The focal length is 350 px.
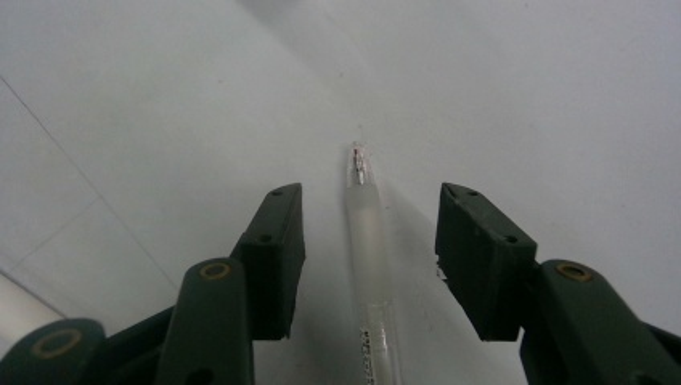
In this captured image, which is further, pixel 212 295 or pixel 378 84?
pixel 378 84

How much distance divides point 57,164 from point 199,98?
5.7 cm

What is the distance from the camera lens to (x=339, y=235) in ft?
0.413

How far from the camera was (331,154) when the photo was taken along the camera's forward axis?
130 millimetres

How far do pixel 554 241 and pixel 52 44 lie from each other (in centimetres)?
20.5

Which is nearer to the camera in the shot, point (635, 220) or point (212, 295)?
point (212, 295)

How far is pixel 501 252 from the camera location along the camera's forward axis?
6.9cm

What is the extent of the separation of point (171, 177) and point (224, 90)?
38 millimetres

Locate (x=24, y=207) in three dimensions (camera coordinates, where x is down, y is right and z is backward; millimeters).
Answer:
(6, -113, -124)

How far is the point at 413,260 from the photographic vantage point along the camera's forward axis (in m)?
0.125

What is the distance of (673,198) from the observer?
132mm

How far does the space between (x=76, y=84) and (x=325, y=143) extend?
98 mm

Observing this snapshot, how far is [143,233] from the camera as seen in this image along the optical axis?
124 mm

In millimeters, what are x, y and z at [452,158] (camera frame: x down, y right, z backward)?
(-13, 42, -131)

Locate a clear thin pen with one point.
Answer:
[368, 233]

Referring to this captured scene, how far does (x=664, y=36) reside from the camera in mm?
142

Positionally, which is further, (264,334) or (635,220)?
(635,220)

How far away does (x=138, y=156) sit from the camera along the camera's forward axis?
0.128m
